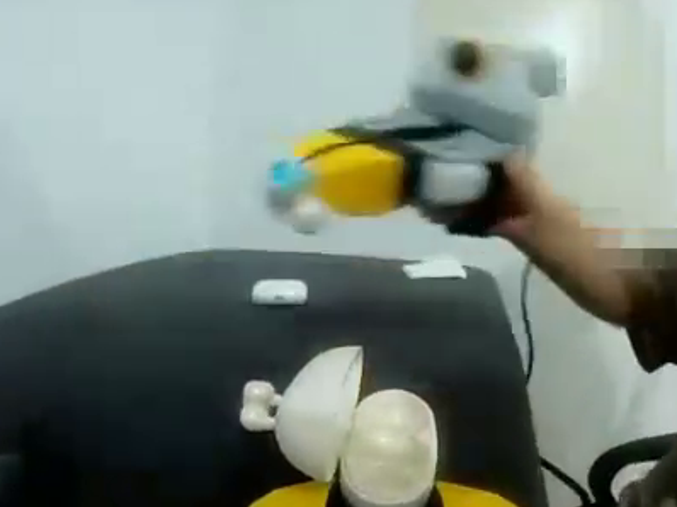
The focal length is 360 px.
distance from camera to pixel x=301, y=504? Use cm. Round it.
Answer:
8 cm.
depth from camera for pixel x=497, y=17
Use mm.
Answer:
630 mm.
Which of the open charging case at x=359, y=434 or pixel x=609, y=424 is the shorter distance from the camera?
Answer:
The open charging case at x=359, y=434.
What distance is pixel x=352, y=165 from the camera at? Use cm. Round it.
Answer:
14 cm.
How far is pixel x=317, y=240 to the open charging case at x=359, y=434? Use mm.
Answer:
733 mm.
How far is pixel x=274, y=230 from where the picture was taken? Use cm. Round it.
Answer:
85 cm.
